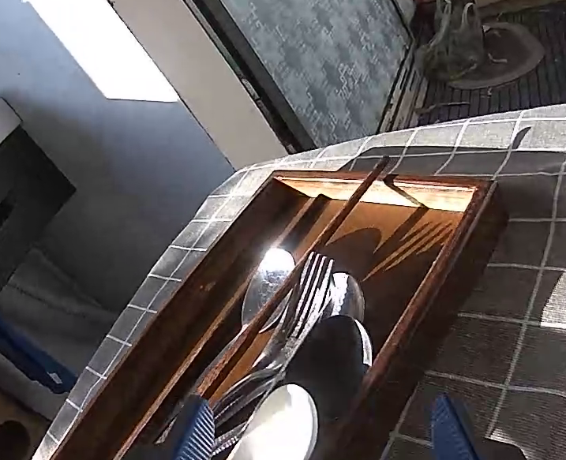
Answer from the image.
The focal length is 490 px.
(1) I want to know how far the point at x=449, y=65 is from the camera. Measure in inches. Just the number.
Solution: 58.9
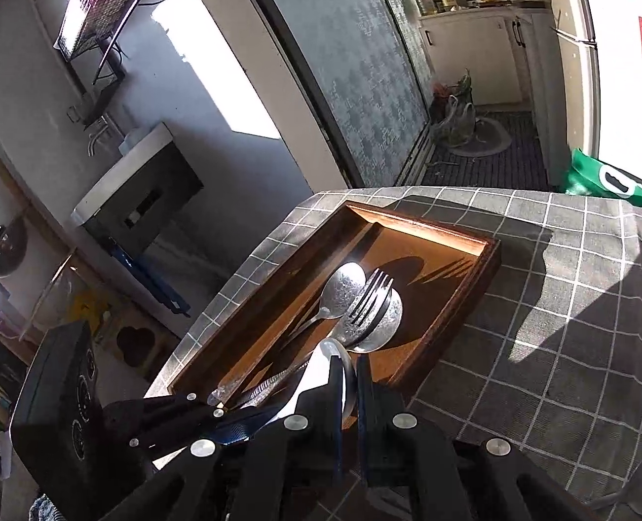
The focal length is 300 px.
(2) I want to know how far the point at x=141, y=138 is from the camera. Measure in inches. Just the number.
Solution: 27.9
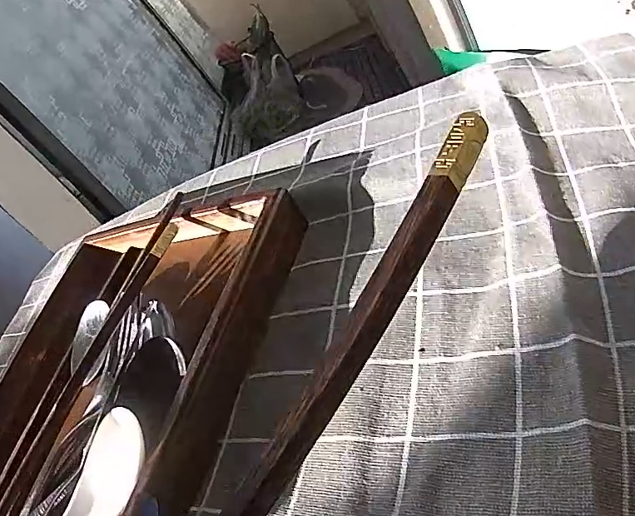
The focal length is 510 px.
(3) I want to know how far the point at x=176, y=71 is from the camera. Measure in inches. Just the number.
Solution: 57.4
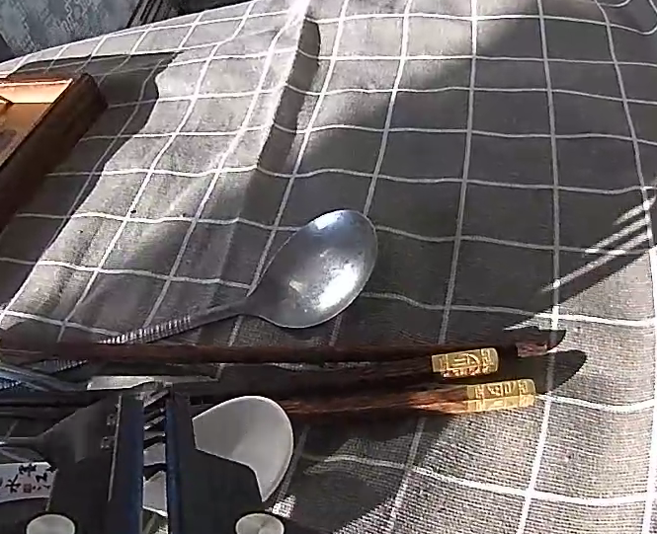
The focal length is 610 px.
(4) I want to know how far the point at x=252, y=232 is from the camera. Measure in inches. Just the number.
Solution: 10.3
